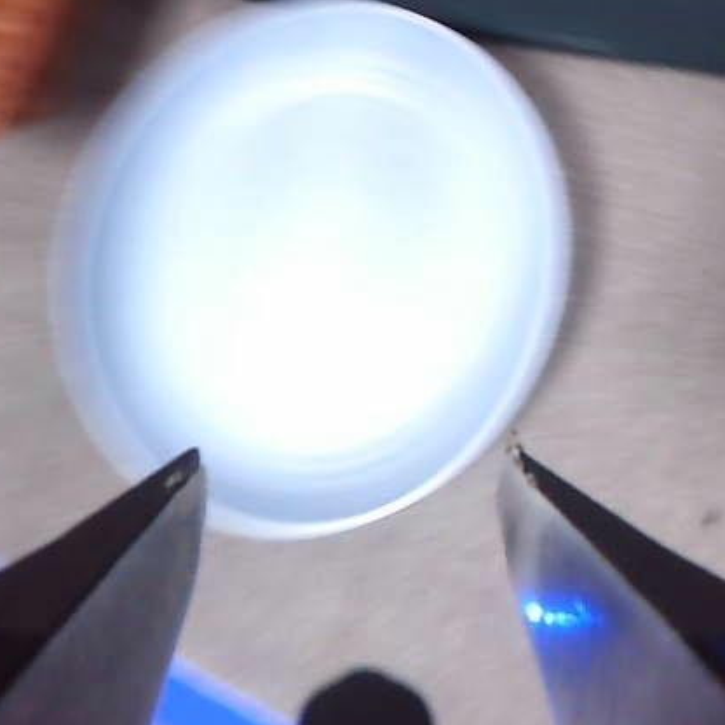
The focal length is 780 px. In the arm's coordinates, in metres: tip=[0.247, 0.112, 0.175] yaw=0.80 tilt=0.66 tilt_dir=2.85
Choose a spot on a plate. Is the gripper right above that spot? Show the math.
Plate: at (129, 183)
Where the gripper would land: (499, 475)
Offset right in the picture ≈ -0.161 m
Offset up in the picture ≈ 0.127 m
Picture right, in the arm's axes = (cos(yaw), sin(yaw)) = (cos(0.80), sin(0.80)) = (0.697, 0.717)
Picture up, in the arm's axes = (-sin(yaw), cos(yaw)) = (-0.717, 0.697)
Move = offset right · picture right + offset up · picture up = -0.161 · (0.697, 0.717) + 0.127 · (-0.717, 0.697) = (-0.203, -0.027) m
Goal = tip + move = (0.247, 0.112) + (-0.203, -0.027) = (0.044, 0.085) m
Distance to move = √((-0.203)² + (-0.027)²) = 0.205 m
Lined up (within 0.02 m)? 0.205 ≥ 0.02, so no
